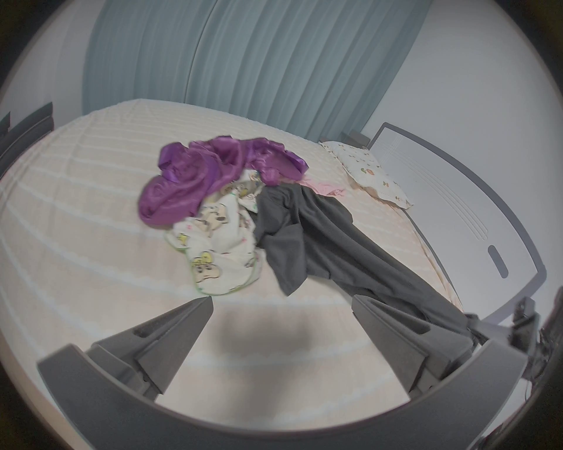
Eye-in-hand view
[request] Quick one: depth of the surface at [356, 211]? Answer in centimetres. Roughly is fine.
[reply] The surface at [356, 211] lies at roughly 50 cm from the camera.
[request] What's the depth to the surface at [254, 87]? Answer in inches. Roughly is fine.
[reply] Along the camera's viewing axis, the surface at [254, 87] is 40 in out.
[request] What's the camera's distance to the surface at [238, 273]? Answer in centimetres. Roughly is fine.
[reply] In camera coordinates, the surface at [238, 273] has a depth of 20 cm.
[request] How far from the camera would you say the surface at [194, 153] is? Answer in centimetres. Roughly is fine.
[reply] Measured from the camera, the surface at [194, 153] is 25 cm away.
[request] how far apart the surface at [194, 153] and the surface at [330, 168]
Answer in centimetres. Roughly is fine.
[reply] The straight-line distance between the surface at [194, 153] and the surface at [330, 168] is 66 cm.
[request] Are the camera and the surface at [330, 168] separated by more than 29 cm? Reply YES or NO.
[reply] YES
